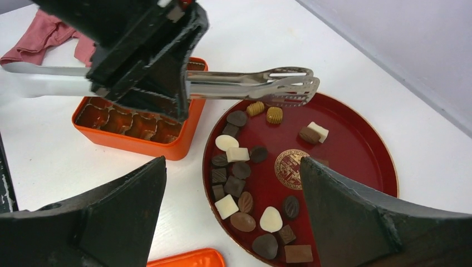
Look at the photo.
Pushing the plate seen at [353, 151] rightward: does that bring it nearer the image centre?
No

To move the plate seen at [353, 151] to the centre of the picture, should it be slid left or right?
Left

